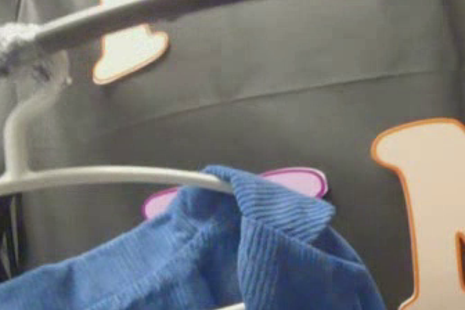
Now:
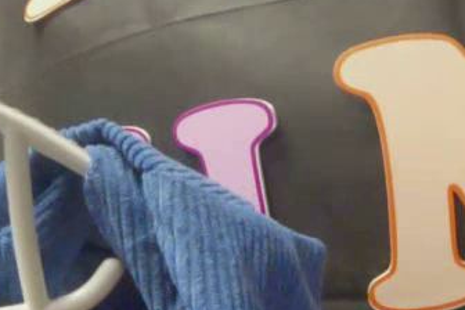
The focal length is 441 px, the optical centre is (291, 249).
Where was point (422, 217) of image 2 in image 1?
[437, 257]
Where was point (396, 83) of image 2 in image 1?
[417, 159]
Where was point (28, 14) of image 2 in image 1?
[97, 76]
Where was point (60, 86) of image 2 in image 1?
[134, 146]
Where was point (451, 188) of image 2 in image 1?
[458, 234]
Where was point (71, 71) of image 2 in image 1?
[146, 134]
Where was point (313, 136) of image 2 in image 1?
[355, 198]
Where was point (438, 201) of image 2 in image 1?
[448, 244]
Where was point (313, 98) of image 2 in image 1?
[354, 169]
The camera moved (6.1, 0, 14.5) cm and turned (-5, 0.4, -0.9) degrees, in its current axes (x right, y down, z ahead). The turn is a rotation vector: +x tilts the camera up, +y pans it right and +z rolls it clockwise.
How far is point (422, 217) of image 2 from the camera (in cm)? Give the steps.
Match in image 1: (437, 257)
Lens distortion: too large to triangulate
Depth by eye ≈ 40.5 cm
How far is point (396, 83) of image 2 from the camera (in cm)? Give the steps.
Match in image 1: (417, 159)
Lens distortion: too large to triangulate
Depth by eye ≈ 38.3 cm
